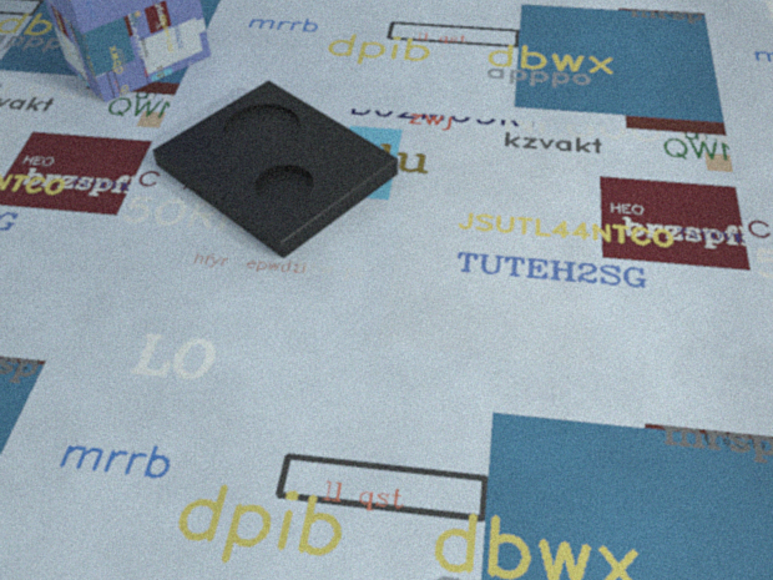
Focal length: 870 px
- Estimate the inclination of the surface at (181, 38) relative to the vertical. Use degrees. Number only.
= 0
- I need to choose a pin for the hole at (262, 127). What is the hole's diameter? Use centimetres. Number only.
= 4.2
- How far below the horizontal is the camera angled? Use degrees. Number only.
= 50
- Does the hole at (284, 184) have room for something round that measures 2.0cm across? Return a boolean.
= True
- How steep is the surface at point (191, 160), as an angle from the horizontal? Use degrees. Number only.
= 0
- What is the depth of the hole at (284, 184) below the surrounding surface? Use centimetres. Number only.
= 0.5
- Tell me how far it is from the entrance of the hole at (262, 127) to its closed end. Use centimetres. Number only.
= 0.3
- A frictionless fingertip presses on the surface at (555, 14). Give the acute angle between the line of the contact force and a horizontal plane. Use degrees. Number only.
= 90
